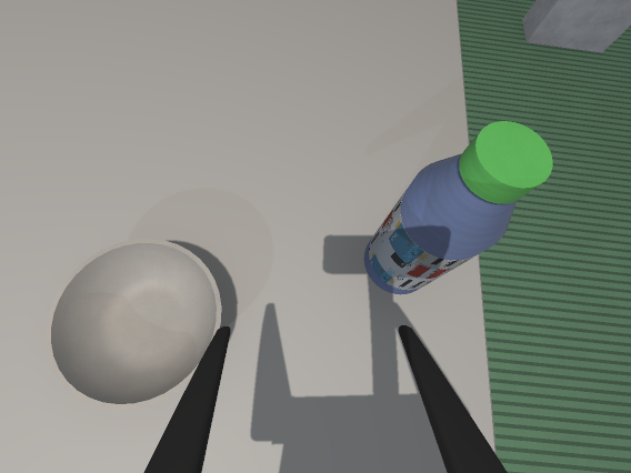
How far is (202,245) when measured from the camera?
10.03 inches

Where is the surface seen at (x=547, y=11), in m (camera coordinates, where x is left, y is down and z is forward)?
(-0.775, -0.752, 1.223)

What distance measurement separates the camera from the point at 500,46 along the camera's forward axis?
1.30m

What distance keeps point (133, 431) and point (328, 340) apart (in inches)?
5.20

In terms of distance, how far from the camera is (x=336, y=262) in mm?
261

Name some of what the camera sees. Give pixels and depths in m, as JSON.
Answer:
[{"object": "bottle", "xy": [457, 208], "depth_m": 0.154}]

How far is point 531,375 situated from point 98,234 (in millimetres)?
1001

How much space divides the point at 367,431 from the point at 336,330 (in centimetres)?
6.5

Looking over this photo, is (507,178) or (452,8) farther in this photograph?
(452,8)

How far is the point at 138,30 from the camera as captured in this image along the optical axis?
32.3cm

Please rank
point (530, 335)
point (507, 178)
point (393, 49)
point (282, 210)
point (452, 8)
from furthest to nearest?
point (530, 335)
point (452, 8)
point (393, 49)
point (282, 210)
point (507, 178)

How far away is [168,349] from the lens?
22.3 cm

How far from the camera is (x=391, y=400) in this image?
230 millimetres

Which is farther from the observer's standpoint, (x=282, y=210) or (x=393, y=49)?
(x=393, y=49)

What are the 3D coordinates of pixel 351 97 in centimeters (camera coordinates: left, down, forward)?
(-3.2, -12.5, 32.0)

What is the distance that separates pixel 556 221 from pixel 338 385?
42.69 inches

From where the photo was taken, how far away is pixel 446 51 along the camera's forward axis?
1.156 feet

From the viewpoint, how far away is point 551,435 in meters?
0.84
